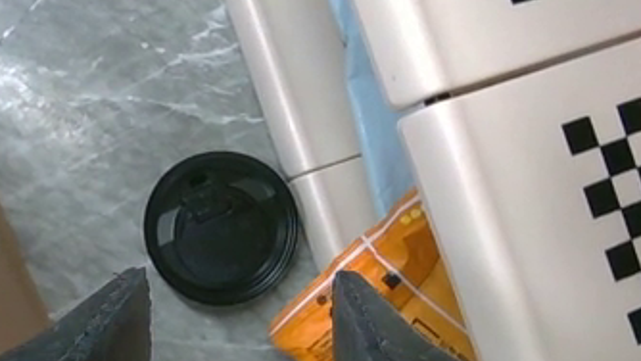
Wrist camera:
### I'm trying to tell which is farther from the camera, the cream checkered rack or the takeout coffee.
takeout coffee

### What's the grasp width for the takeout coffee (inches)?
3.7

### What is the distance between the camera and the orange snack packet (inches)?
16.6

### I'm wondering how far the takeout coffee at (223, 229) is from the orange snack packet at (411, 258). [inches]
4.5

